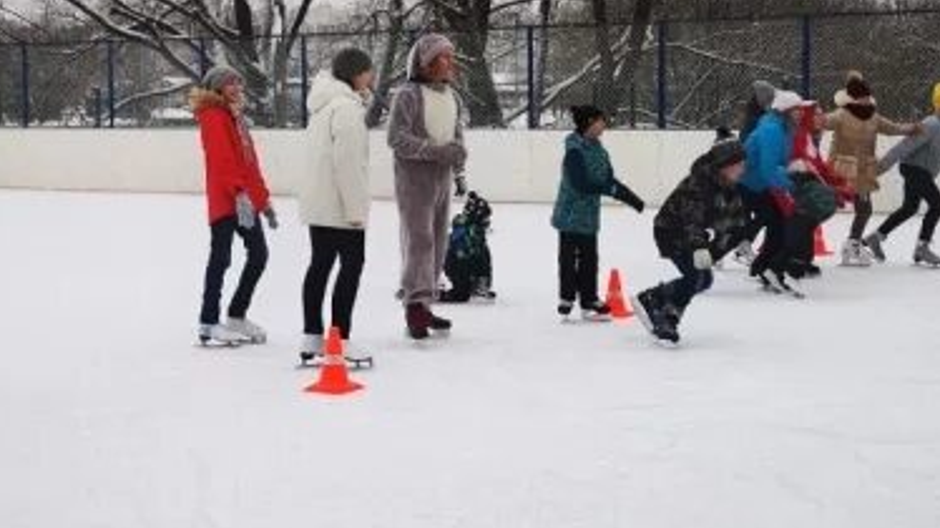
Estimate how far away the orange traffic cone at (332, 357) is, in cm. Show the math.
Edges: (334, 326), (334, 397)
Actual size ≈ 31.8 cm
Apparent size = 397 - 326 = 71 px
Focal length ≈ 1550 px
Depth = focal length · actual size / apparent size = 1550 · 31.8 / 71 = 694.2 cm
